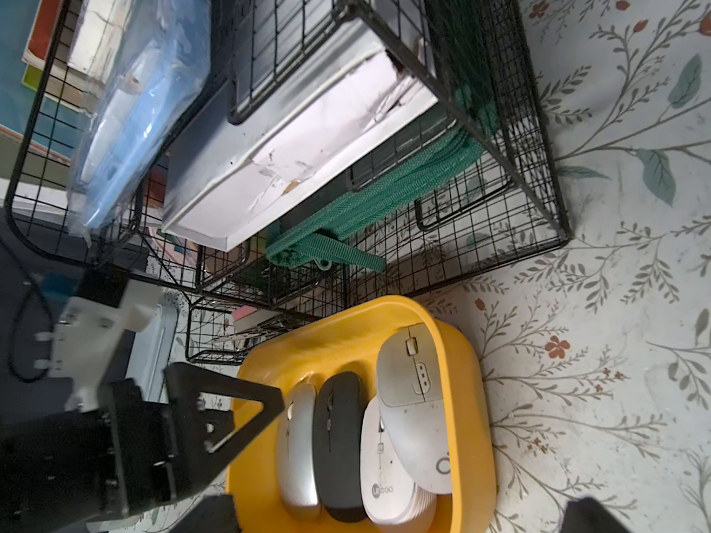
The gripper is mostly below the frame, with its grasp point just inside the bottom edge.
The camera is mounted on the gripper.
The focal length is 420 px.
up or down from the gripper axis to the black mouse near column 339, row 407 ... down
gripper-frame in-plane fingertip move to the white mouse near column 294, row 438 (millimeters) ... left 104 / down 206
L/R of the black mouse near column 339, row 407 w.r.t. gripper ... left
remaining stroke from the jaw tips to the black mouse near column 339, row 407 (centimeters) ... 22
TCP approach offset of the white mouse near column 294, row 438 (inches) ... 9
